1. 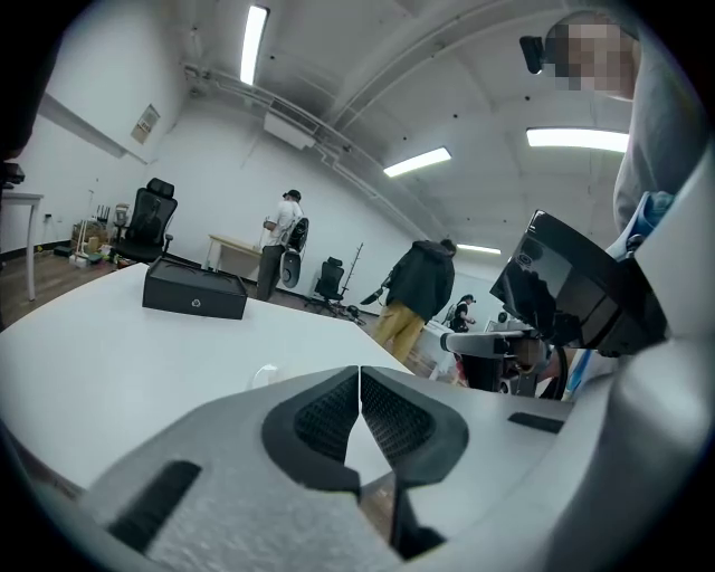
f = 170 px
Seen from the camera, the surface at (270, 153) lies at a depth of 2.52 metres.
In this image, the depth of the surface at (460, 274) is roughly 4.76 metres.
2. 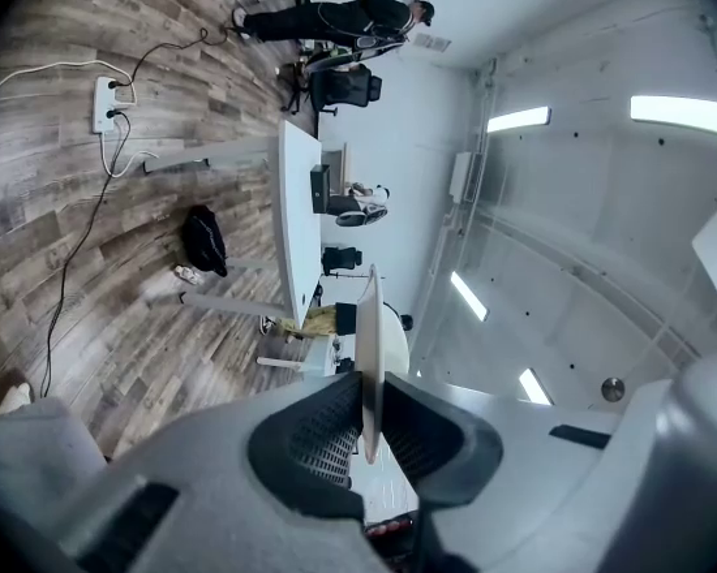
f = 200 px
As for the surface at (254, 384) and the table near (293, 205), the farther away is the surface at (254, 384).
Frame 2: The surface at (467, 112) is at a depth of 2.74 metres.
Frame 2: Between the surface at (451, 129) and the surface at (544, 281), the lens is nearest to the surface at (544, 281).
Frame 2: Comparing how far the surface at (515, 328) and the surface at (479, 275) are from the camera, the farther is the surface at (479, 275).
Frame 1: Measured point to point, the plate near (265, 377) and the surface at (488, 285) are 5.32 metres apart.
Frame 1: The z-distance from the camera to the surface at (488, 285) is 4.00 metres.
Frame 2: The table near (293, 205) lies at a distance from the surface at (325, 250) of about 3.25 metres.
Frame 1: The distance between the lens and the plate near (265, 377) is 0.24 metres.
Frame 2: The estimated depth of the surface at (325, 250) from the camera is 3.93 metres.
